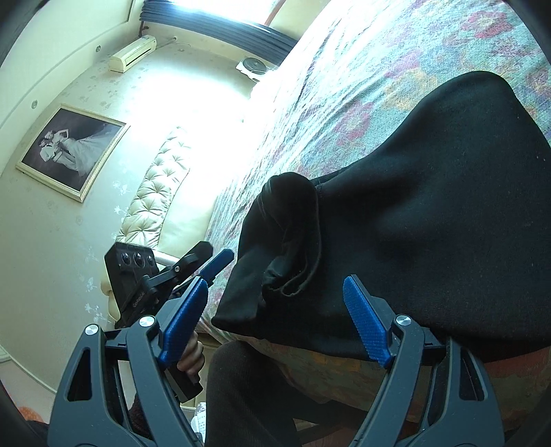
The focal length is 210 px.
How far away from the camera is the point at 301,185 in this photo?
21.0 cm

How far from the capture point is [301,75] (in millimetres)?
588

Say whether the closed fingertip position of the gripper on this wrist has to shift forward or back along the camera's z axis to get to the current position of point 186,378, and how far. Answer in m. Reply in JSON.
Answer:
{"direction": "forward", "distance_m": 0.047}

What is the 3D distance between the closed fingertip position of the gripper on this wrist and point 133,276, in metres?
0.181

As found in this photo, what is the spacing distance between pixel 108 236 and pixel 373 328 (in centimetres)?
175.1

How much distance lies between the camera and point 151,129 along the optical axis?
1572mm

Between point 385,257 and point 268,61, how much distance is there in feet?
10.400

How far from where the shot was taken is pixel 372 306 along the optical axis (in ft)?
0.278

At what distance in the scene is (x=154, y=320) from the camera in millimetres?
68

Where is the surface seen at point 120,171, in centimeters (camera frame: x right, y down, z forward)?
(-132.4, -44.1, 138.7)

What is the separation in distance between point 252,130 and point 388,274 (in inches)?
42.96

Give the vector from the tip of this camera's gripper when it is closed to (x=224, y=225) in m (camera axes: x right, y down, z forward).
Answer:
(-0.220, -0.028, 0.732)

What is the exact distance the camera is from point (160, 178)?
4.230ft

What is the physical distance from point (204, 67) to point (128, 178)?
6.018 ft

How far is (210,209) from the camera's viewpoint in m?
1.293

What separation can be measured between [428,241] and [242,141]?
4.237ft

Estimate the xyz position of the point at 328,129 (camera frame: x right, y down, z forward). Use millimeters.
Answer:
(86, -157, 319)

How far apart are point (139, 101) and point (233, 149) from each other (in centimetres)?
134.3

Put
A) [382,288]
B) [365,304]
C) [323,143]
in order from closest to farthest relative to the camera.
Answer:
[365,304]
[382,288]
[323,143]

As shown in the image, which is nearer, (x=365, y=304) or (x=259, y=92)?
(x=365, y=304)

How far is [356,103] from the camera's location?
0.880 feet

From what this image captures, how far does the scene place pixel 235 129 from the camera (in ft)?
5.219

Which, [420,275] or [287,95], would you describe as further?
[287,95]

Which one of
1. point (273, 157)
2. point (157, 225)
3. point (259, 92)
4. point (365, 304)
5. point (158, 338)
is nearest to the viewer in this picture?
point (158, 338)

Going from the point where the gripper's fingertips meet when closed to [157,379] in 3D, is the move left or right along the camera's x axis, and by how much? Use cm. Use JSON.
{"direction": "left", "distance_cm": 3.6}

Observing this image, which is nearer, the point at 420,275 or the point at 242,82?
the point at 420,275

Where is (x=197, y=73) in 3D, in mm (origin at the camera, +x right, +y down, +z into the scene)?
(-993, -1876, 2008)
